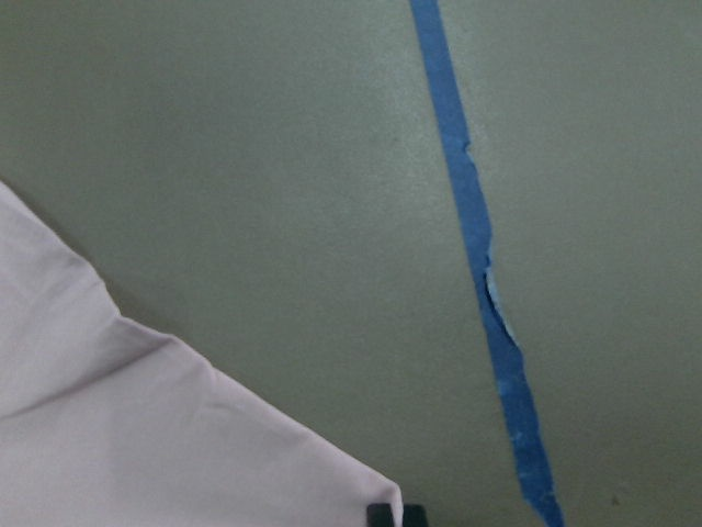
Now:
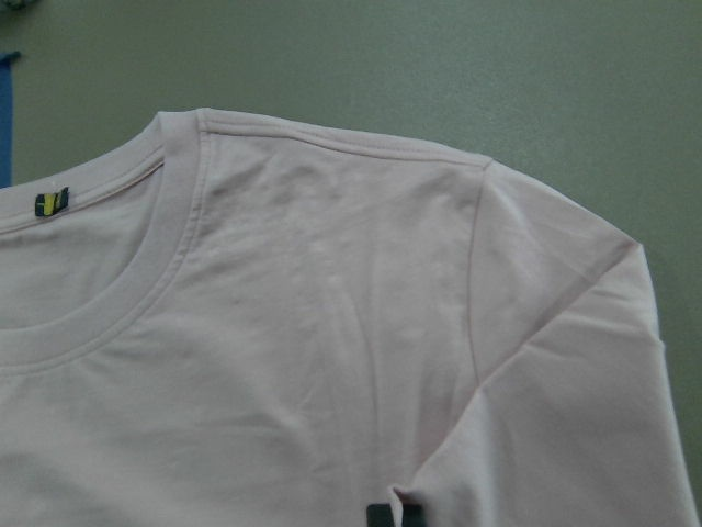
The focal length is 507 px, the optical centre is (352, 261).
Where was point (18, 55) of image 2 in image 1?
out of view
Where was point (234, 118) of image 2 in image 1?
out of view
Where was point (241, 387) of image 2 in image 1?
out of view
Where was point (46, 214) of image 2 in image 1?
out of view
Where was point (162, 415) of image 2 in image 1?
out of view
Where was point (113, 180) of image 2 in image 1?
out of view
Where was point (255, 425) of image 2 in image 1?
out of view
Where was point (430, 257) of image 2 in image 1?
out of view
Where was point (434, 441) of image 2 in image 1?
out of view
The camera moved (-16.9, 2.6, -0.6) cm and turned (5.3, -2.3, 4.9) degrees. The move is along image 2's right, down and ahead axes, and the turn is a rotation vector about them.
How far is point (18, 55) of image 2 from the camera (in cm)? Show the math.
In image 1: out of view, so can't triangulate
Depth ≈ 27.1 cm
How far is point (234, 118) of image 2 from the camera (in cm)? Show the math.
In image 1: out of view, so can't triangulate
Depth ≈ 23.7 cm
